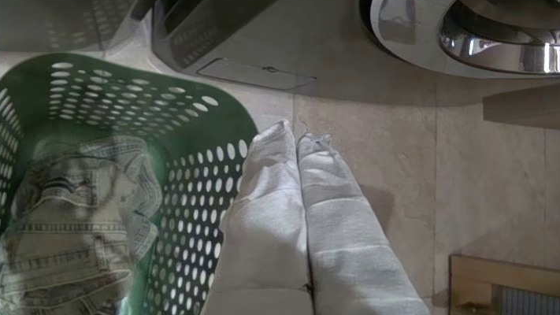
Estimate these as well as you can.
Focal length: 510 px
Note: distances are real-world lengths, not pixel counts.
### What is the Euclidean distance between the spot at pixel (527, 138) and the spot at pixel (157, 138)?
90.1 cm.

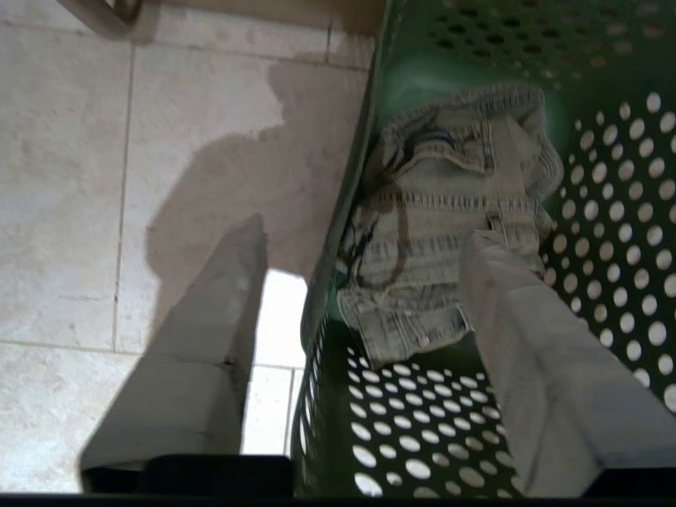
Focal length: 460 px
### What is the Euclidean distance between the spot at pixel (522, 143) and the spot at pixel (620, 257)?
13.6 cm.

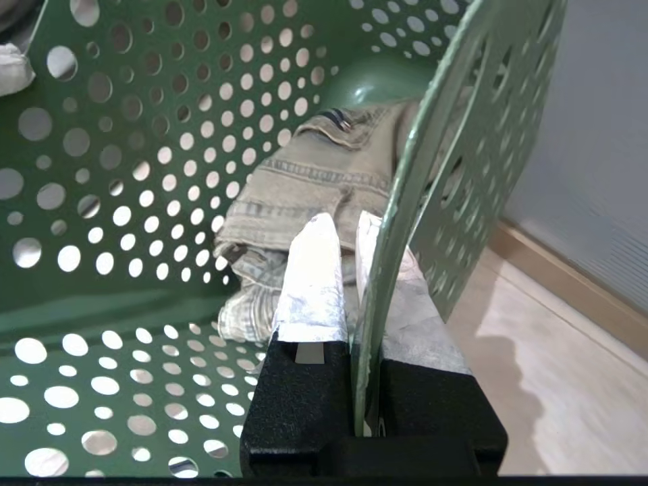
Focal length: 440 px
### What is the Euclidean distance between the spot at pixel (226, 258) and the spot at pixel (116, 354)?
12.2 cm.

